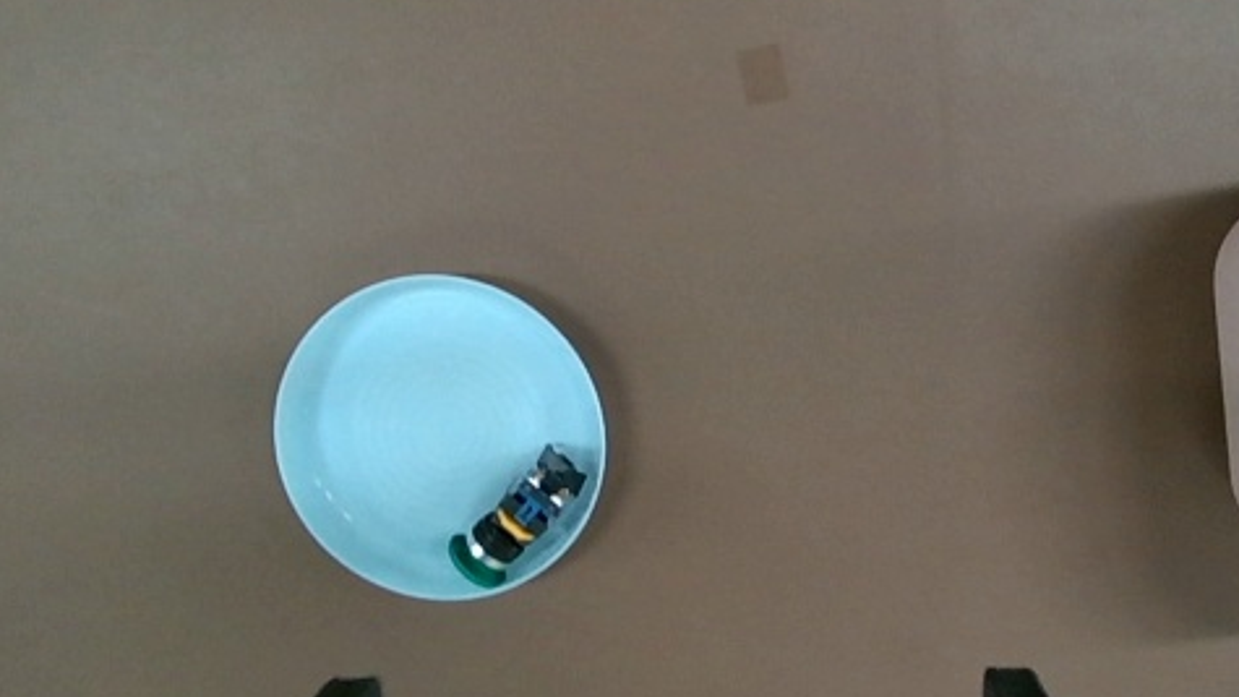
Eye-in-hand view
If you pull the plate near (x=423, y=392) toward the centre of the photo, on which side of it are you, left or right?

right

I want a half-size crop that includes the plate near (x=423, y=392). Which half do I discard, right or left?

right

